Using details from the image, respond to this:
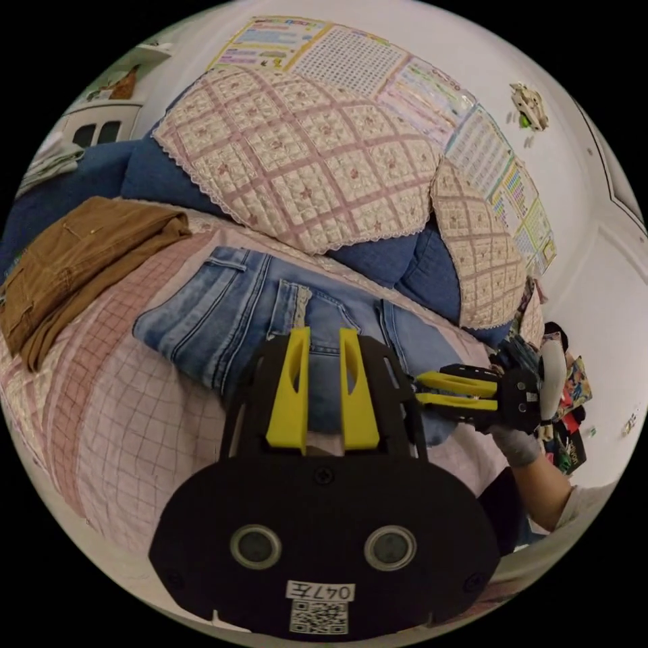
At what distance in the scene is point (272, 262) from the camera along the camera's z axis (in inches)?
16.03

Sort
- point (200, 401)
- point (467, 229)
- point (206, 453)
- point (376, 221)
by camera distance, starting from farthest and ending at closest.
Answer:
point (467, 229), point (376, 221), point (200, 401), point (206, 453)

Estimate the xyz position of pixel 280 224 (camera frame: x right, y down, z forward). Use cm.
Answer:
(-14.5, -33.4, 54.0)

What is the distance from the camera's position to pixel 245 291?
0.310 m

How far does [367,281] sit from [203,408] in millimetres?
690

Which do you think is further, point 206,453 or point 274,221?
point 274,221

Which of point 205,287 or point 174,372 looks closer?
point 174,372

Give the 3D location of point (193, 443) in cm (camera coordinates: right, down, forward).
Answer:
(-13.8, 11.8, 14.7)

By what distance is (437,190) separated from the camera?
2.068 feet

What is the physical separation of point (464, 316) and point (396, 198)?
0.735m

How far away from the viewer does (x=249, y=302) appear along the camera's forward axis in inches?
11.68

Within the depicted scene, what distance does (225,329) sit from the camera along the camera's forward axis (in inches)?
9.36

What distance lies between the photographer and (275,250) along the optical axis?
53.6 cm

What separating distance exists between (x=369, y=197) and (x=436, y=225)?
1.312 ft

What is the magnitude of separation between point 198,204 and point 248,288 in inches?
18.75

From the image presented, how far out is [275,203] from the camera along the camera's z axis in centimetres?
50.1

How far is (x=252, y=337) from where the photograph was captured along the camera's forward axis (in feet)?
0.832

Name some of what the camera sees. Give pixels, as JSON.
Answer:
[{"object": "blue armrest", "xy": [60, 182]}, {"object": "pink checked cover", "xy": [114, 419]}]
